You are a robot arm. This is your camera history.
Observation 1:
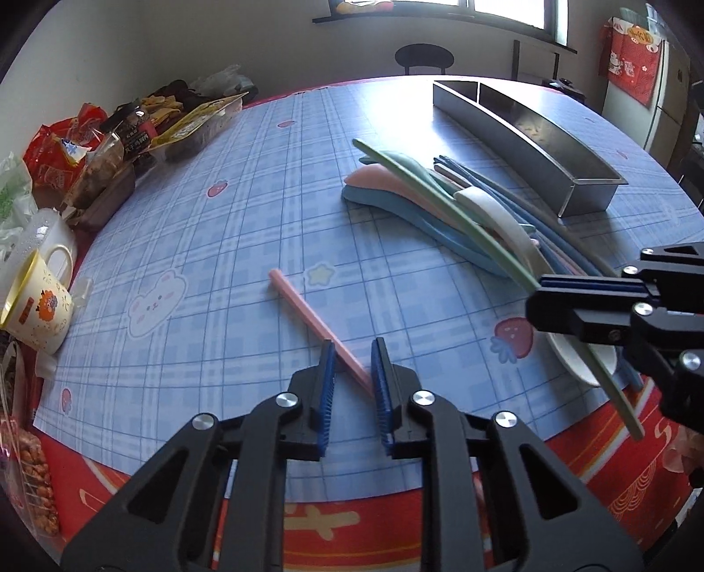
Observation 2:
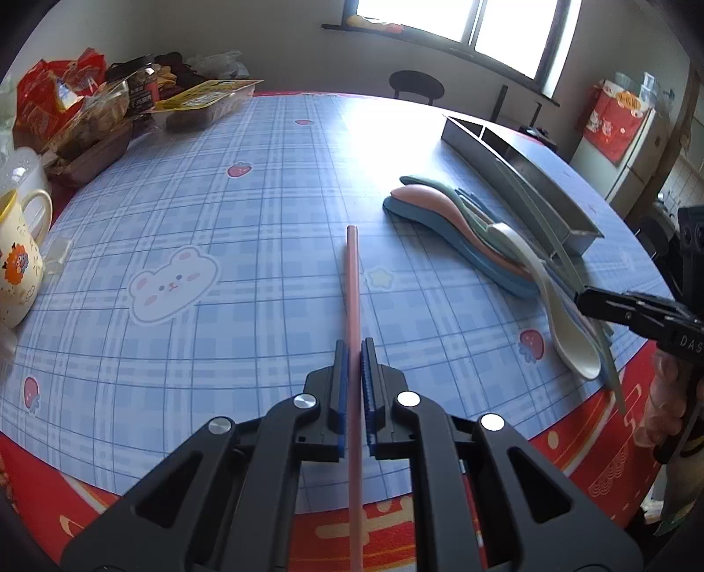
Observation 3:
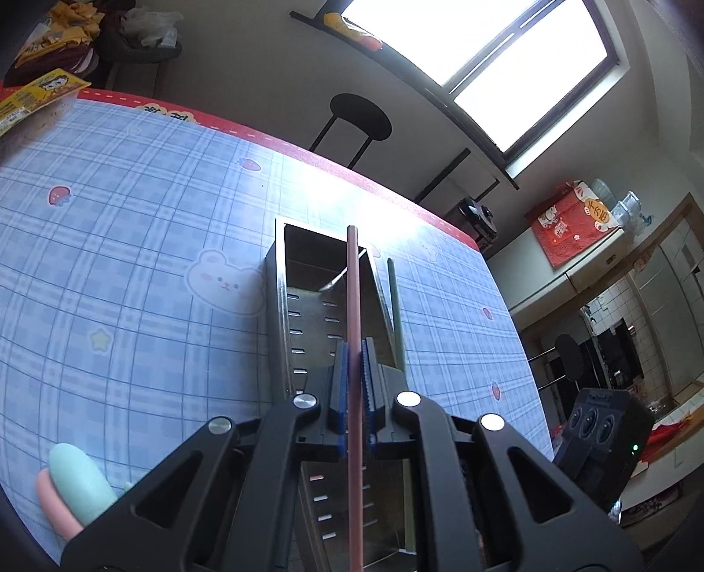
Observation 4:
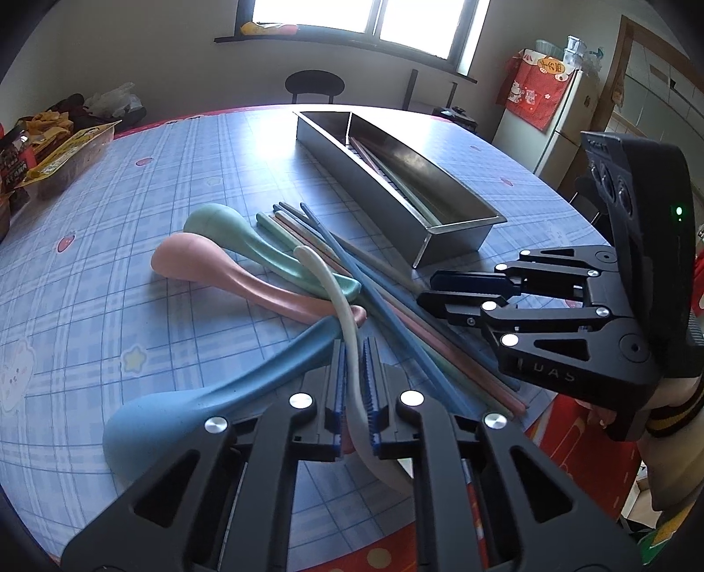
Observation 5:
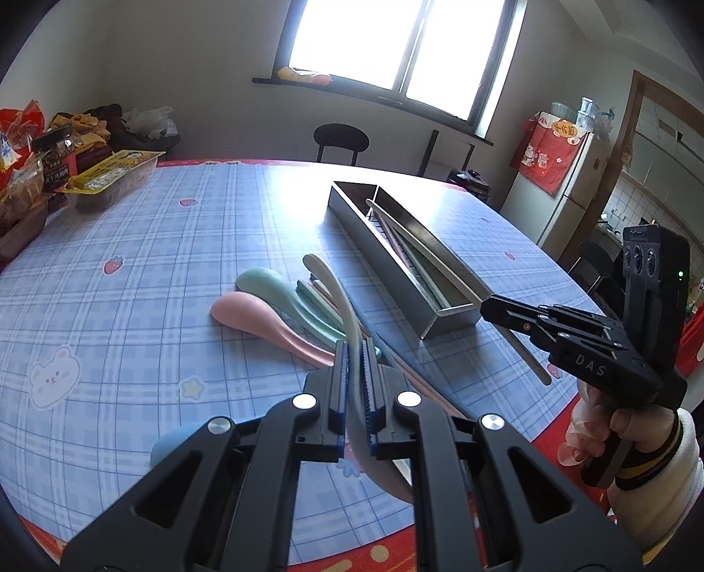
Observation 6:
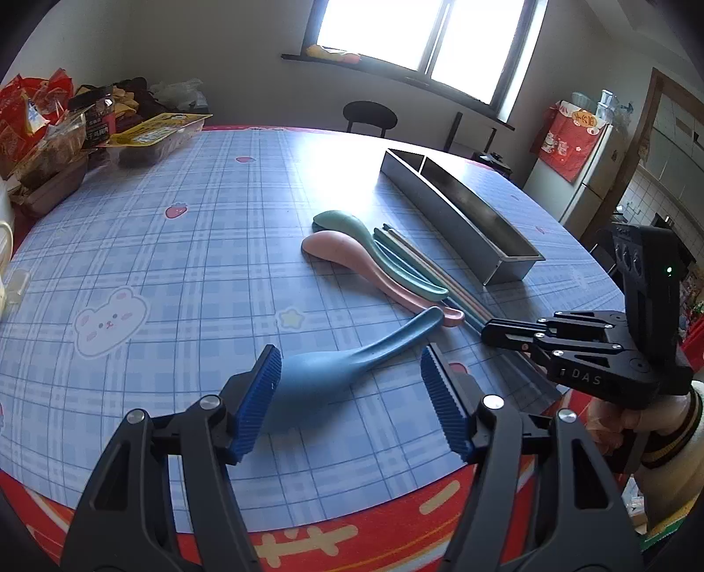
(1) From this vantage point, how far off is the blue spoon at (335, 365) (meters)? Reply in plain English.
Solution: About 0.142 m from the camera.
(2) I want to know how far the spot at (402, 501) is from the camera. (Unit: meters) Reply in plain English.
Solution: The depth is 0.105 m.
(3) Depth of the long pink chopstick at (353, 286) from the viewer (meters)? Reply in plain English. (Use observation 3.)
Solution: It's about 0.148 m away.
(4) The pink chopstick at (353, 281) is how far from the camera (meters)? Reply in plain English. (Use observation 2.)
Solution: Roughly 0.153 m from the viewpoint.
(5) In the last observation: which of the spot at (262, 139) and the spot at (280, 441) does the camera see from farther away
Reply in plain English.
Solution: That would be the spot at (262, 139).
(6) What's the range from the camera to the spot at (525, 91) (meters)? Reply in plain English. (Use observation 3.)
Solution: 1.001 m or so.
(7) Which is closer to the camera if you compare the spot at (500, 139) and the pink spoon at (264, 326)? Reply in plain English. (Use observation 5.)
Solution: The pink spoon at (264, 326) is closer to the camera.
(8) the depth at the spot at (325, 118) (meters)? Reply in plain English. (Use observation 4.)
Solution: It's roughly 0.333 m from the lens.
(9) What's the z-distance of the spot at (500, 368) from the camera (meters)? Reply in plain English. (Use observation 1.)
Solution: That's 0.116 m.
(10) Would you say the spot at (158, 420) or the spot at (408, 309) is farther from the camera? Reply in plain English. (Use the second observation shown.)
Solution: I think the spot at (408, 309).
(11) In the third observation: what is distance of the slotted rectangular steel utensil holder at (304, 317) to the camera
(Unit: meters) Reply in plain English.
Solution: The depth is 0.222 m.
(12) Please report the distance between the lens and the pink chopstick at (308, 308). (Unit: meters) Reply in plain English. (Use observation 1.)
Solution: Close to 0.147 m.
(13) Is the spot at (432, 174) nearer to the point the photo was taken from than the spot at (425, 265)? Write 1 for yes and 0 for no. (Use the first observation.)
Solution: 0
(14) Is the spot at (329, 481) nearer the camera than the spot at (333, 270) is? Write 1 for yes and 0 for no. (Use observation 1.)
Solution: 1
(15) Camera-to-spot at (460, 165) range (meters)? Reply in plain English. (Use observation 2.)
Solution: Its depth is about 0.316 m.
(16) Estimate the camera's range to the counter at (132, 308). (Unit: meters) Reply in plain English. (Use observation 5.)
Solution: Roughly 0.177 m from the viewpoint.
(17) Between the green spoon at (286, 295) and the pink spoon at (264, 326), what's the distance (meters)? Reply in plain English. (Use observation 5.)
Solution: Approximately 0.037 m.
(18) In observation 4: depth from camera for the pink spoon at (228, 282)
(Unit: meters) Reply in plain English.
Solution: The pink spoon at (228, 282) sits about 0.146 m away.
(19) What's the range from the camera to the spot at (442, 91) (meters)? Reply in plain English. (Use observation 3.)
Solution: Estimated at 1.004 m.
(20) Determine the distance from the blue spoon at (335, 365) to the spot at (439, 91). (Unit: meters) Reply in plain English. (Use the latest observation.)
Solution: About 1.586 m.
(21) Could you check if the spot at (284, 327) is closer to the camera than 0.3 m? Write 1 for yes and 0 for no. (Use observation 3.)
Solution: 1
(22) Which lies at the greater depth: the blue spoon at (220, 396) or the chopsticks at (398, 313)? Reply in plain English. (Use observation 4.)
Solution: The more distant is the chopsticks.
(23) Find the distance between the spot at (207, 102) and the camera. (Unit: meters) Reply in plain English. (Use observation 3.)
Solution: 0.775 m, roughly.
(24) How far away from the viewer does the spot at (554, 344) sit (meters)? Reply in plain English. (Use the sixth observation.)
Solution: The spot at (554, 344) sits about 0.140 m away.
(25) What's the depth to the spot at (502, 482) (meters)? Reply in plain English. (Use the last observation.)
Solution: Somewhere near 0.040 m.
